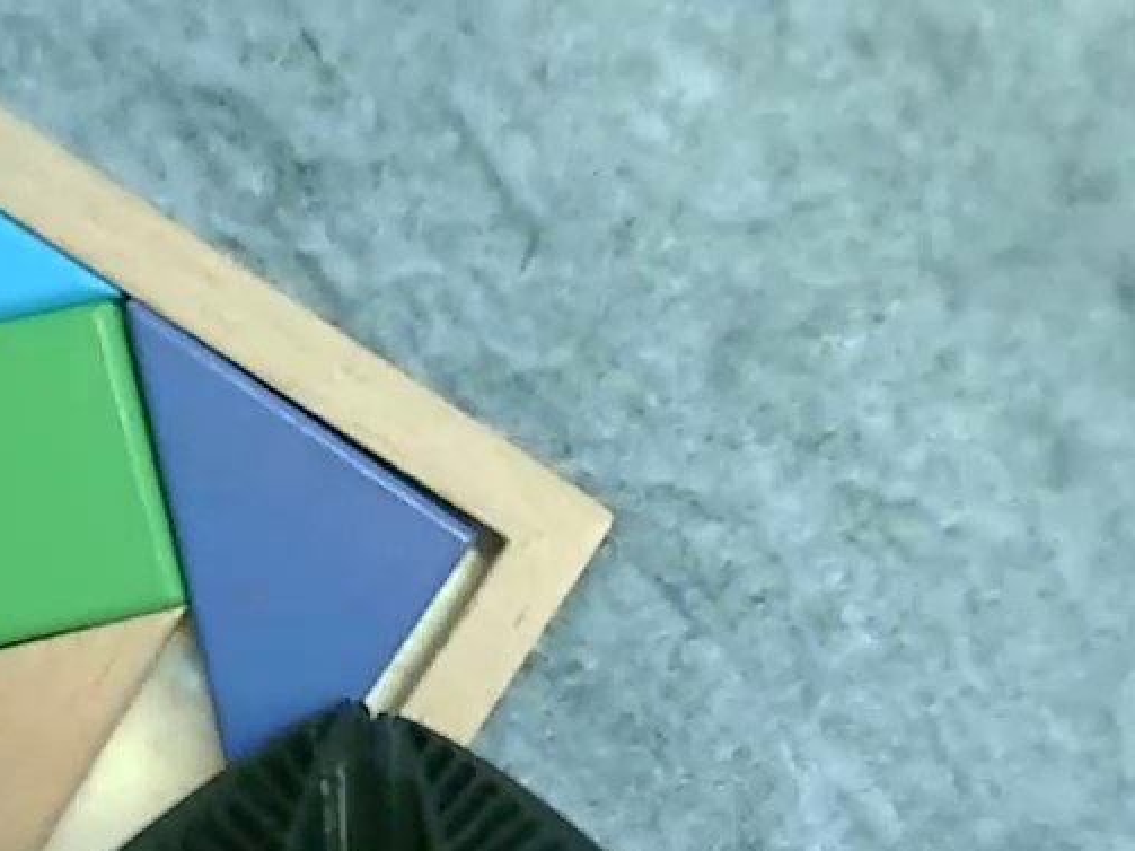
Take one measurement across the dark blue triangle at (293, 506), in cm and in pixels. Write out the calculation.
True span ≈ 2.7 cm
Opposite edges: (175, 533), (404, 481)
Span in the image = sqrt((404 - 175)^2 + (533 - 481)^2) = 235 px
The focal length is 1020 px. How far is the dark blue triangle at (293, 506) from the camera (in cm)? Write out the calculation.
Depth = focal length * true span / span in the image = 1020 * 2.7 / 235 = 11.7 cm
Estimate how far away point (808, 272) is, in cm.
12.5
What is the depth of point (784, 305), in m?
0.126
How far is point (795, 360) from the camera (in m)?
0.126
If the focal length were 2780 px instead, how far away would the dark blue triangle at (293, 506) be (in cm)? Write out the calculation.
Depth = focal length * true span / span in the image = 2780 * 2.7 / 235 = 31.9 cm
